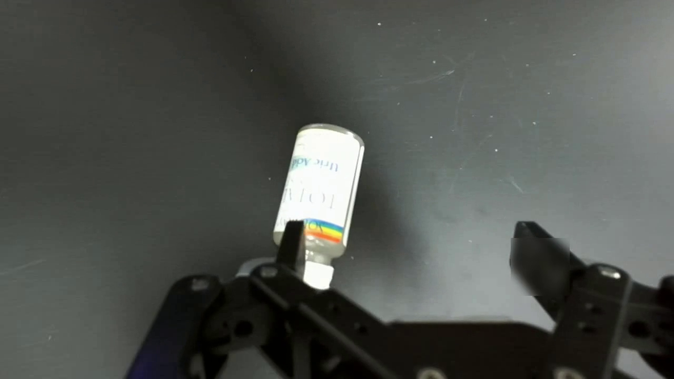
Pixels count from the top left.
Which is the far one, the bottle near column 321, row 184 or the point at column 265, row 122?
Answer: The point at column 265, row 122 is the farther one.
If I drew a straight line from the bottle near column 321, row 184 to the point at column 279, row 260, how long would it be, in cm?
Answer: The distance is about 12.7 centimetres.
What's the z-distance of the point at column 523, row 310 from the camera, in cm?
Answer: The depth is 29.3 centimetres.
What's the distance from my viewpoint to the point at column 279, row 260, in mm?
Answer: 124 millimetres from the camera.
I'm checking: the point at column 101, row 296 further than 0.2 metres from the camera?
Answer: Yep
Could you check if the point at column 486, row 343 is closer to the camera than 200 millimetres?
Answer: Yep
